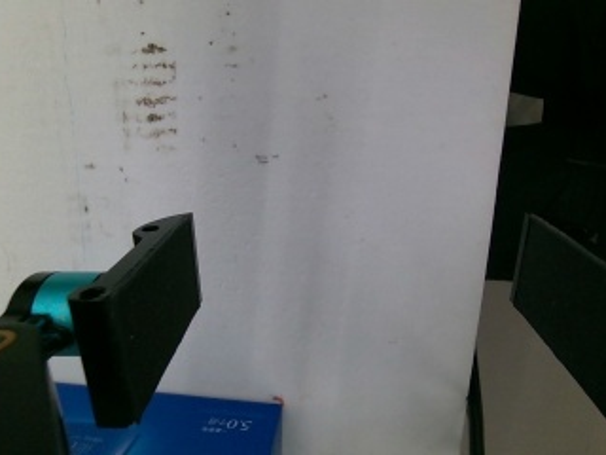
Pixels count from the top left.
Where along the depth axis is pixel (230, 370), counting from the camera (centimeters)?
32.4
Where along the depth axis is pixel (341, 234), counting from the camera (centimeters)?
29.4
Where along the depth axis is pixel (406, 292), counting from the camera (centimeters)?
29.8
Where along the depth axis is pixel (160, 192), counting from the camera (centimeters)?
30.1
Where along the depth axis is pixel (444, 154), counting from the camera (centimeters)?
27.6
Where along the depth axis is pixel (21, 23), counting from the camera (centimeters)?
28.8
